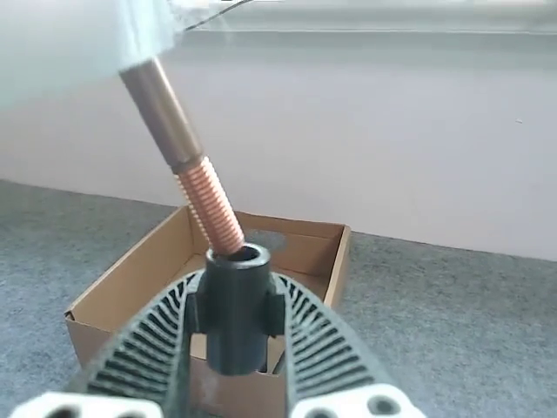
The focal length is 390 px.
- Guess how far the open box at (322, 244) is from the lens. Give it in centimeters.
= 41.8
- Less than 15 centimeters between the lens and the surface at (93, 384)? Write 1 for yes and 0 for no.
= 1
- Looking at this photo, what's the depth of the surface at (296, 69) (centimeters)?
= 44.5
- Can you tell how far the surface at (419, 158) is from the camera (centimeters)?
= 44.7
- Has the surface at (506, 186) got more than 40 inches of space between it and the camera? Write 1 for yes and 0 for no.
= 0
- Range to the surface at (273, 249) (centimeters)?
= 44.6
